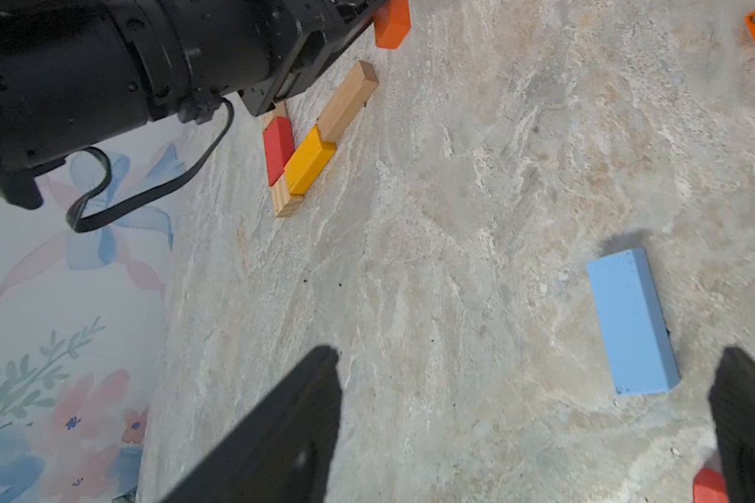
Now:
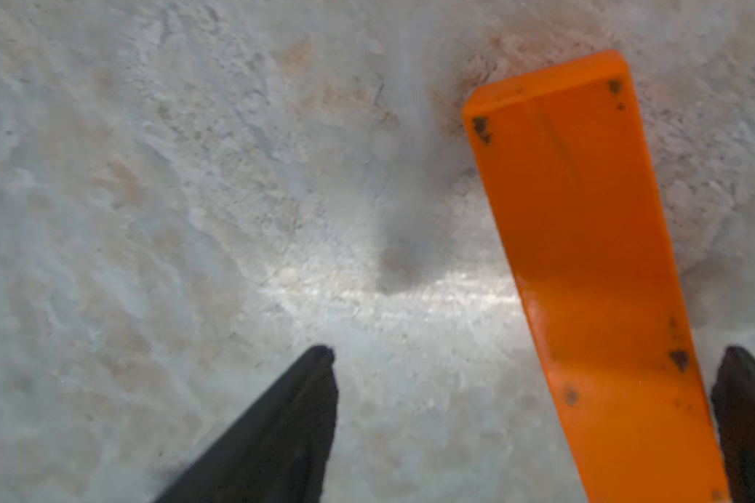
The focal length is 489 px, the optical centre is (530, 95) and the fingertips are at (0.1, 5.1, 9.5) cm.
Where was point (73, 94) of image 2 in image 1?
[598, 62]
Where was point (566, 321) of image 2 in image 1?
out of view
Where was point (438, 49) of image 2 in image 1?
[735, 13]
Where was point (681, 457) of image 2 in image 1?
out of view
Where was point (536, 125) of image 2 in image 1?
out of view
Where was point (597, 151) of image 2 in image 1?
out of view
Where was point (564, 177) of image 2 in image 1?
out of view
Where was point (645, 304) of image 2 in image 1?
out of view
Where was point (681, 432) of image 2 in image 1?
out of view
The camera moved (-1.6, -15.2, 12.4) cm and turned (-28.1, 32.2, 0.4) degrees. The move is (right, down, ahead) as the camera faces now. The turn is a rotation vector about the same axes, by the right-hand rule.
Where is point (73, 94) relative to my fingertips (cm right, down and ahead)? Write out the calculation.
Same point in image 1: (598, 62)
Lens distortion: small
Corrected for the turn = (598, 62) rotated by (28.1, -32.2, -0.4) degrees = (286, -235)
Disparity in y = -235 − 94 = -329 px
Pixels from centre = -235 − 95 = -330 px
Depth = (focal length × move down − pixels from centre × move ahead) / disparity = (489 × (-15.2) − (-330) × 12.4) / (-329) = (-7432.8 − (-4092)) / (-329) = -3340.8 / (-329) = 10.2 cm
Right of the camera = (x − centre x) × depth / focal length = (73 − 530) × 10.2 / 489 = -9.5 cm
Down from the camera = (y − centre y) × depth / focal length = (94 − 95) × 10.2 / 489 = 0.0 cm
Offset = (right, down, depth) − fingertips = (-9.5, 0.0, 10.2) − (0.1, 5.1, 9.5) = (-9.6, -5.1, 0.7) cm
Between the fingers? no
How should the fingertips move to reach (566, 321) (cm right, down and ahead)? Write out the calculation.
Same point in image 1: out of view, so can't triangulate
Depth ≈ 9.3 cm
Right of the camera ≈ 0.7 cm
Down from the camera ≈ 4.0 cm
Offset = (right, down, depth) − fingertips = (0.7, 4.0, 9.3) − (0.1, 5.1, 9.5) = (0.6, -1.1, -0.2) cm
Between the fingers? maybe
